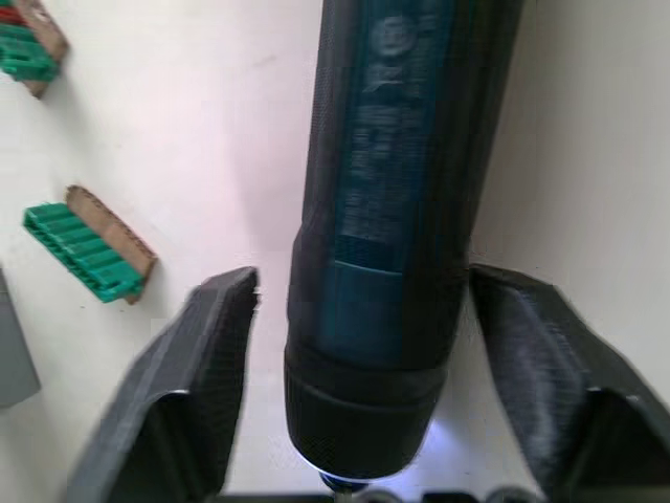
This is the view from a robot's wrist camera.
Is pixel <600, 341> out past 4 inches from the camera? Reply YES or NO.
NO
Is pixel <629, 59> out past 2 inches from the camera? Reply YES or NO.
YES
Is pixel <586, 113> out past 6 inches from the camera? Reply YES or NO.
NO
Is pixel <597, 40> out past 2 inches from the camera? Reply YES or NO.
YES
